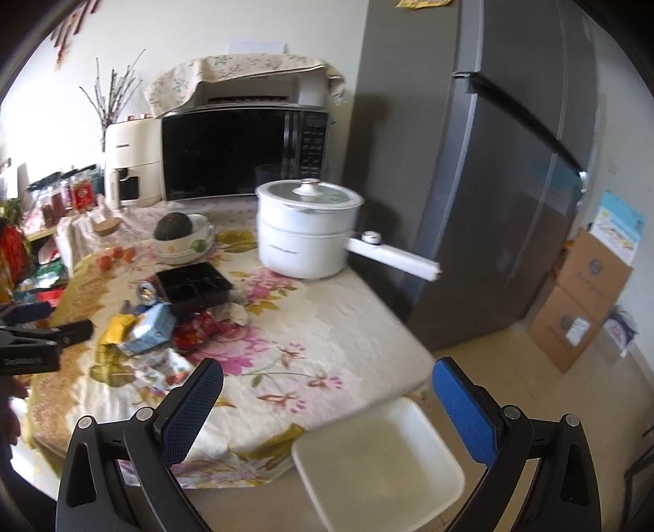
Of the spot at (522, 192) and the carton at (153, 330), the one nearer the lens is the carton at (153, 330).
In camera coordinates, the white bin at (376, 458) has a depth of 0.48 meters.
The range from the camera to the spot at (269, 310) is 0.47 meters.
The photo places the grey fridge at (491, 184) at a depth of 0.44 meters.
As far as I can tell, the spot at (416, 213) is 0.55 meters from the camera.
From the viewpoint of this photo, the spot at (336, 157) is 0.91 meters away.
Relative to the camera, the spot at (296, 179) sits at a depth of 0.62 meters.
